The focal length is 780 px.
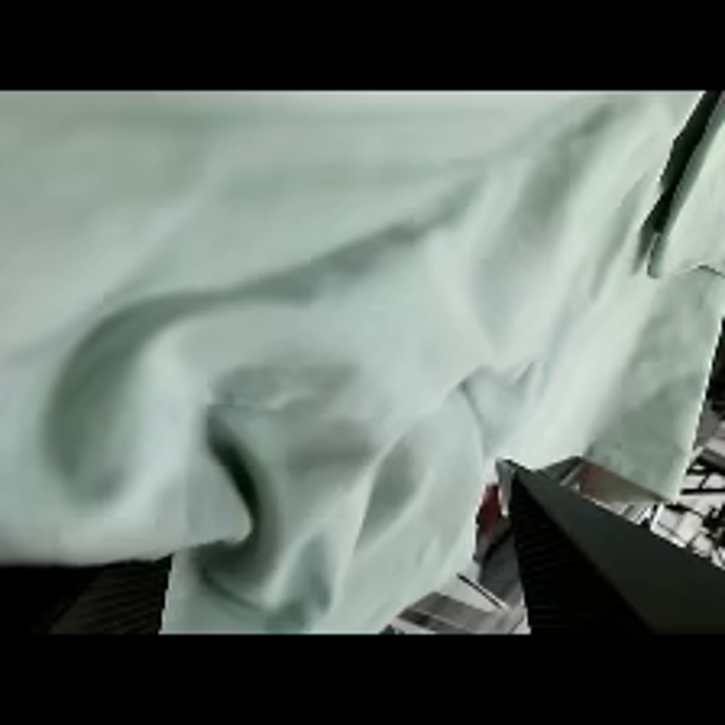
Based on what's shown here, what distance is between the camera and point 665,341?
1.477 feet

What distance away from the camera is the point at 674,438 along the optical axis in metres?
0.46

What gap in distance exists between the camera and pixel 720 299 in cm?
44.8

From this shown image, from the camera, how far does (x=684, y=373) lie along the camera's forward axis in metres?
0.46

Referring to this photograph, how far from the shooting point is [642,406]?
458mm
